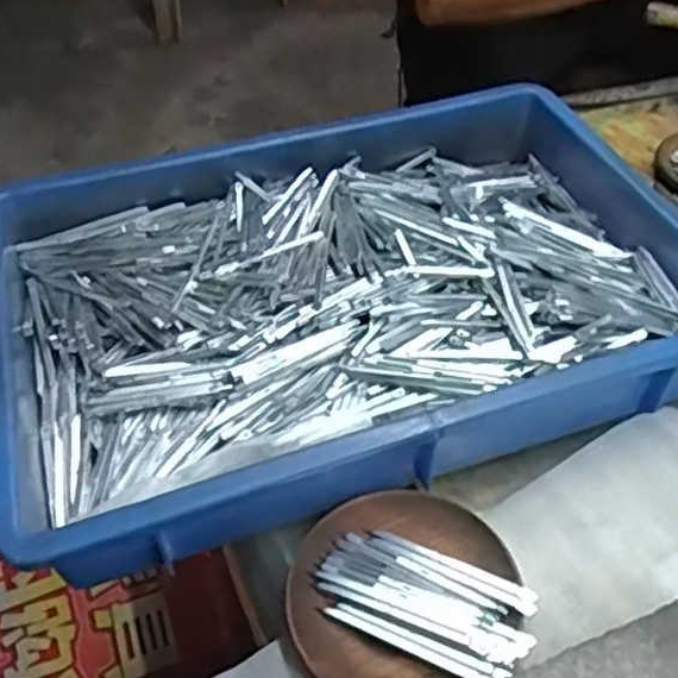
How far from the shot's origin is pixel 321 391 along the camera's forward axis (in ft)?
1.544

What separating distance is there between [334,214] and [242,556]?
0.242m

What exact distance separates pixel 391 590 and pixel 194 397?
16.6cm

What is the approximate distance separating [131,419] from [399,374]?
6.40 inches

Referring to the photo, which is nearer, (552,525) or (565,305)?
(552,525)

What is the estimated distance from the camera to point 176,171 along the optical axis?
21.48 inches

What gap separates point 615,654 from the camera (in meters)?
0.332

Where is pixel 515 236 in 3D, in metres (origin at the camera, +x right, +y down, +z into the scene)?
(0.119, -0.069, 0.526)

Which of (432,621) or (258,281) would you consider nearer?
(432,621)

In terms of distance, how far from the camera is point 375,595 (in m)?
0.398

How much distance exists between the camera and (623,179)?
0.552 m

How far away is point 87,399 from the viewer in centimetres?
46.6

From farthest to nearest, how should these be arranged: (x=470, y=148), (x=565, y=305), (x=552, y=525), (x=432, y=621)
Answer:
(x=470, y=148), (x=565, y=305), (x=552, y=525), (x=432, y=621)

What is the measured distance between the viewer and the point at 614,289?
50.2 centimetres

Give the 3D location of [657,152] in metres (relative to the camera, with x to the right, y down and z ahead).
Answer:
(0.273, -0.160, 0.670)

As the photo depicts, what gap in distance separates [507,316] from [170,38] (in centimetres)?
159.1

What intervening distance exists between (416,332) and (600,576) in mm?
174

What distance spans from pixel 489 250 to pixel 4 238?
323 millimetres

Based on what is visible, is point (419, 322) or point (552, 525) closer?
point (552, 525)

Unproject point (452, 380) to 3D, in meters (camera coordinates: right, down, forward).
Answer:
(0.067, 0.024, 0.465)

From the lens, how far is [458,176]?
1.987 ft

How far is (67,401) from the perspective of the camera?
46.0 cm

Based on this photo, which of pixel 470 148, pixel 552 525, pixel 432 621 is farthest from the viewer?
pixel 470 148
